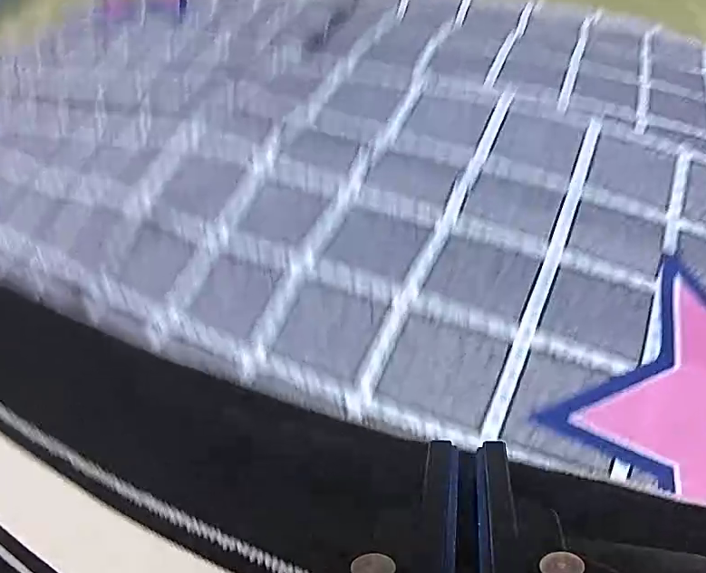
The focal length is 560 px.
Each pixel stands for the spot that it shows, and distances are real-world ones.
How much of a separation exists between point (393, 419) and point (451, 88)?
0.171 metres

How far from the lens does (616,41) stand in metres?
0.308

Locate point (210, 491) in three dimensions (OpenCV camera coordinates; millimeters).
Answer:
(-42, 56, 146)

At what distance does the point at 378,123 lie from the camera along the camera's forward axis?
250 mm

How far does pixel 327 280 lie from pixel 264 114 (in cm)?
10.8

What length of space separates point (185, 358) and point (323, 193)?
86 mm

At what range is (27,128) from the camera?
312 millimetres

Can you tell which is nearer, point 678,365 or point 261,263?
point 678,365

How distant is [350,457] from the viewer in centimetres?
14.9

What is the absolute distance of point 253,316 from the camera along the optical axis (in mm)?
200

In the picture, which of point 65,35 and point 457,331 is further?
point 65,35

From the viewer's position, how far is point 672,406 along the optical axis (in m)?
0.154

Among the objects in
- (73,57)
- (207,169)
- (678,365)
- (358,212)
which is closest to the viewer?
(678,365)

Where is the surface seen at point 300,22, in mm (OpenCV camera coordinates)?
(-42, -177, 348)

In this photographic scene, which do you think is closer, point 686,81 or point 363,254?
point 363,254

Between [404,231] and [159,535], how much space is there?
0.137 m

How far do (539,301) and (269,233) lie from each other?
4.20 inches

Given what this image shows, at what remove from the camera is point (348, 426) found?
0.516 ft

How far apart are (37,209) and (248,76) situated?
134mm

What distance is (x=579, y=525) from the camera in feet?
0.416

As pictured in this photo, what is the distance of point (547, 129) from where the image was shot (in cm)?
23.5

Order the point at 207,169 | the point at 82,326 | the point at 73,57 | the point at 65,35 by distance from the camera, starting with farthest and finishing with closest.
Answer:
the point at 65,35
the point at 73,57
the point at 207,169
the point at 82,326

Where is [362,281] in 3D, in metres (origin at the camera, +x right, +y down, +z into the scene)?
(0.004, -0.002, 0.201)
